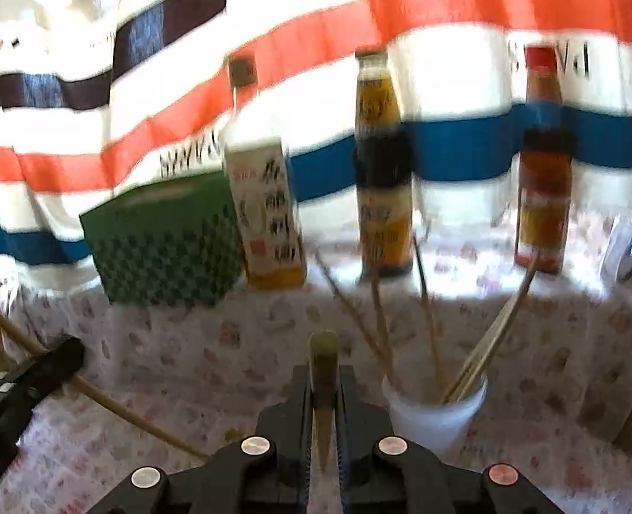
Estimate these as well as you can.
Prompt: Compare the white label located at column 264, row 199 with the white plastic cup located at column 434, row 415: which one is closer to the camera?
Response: white plastic cup

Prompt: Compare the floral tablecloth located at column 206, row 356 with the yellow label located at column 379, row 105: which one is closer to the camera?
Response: yellow label

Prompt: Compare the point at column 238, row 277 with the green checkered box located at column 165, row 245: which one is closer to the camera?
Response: green checkered box located at column 165, row 245

